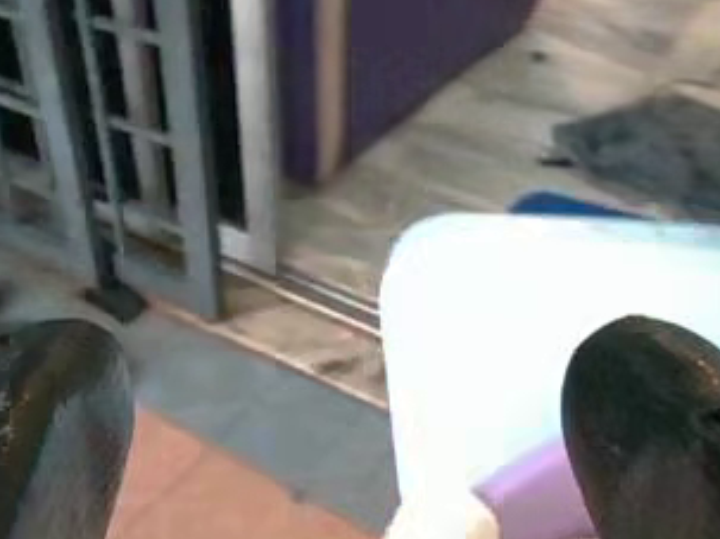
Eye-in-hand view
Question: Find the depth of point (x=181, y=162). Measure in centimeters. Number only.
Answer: 112.4

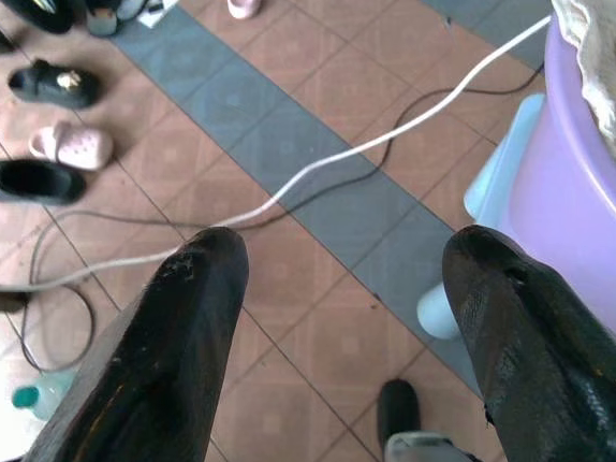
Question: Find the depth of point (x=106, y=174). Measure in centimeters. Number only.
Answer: 96.1

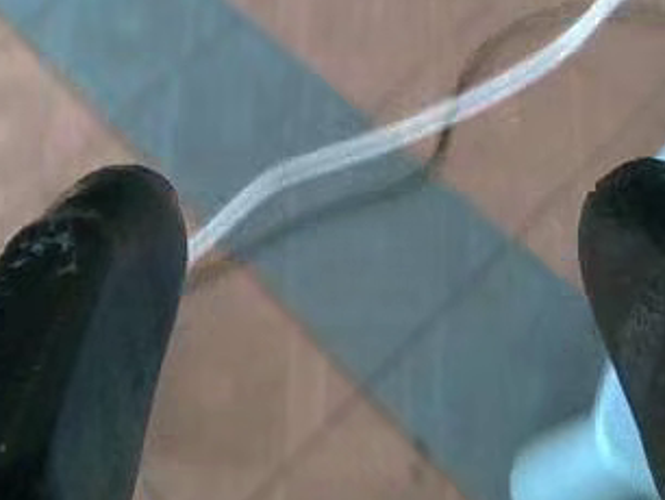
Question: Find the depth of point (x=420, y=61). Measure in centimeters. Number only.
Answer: 85.9

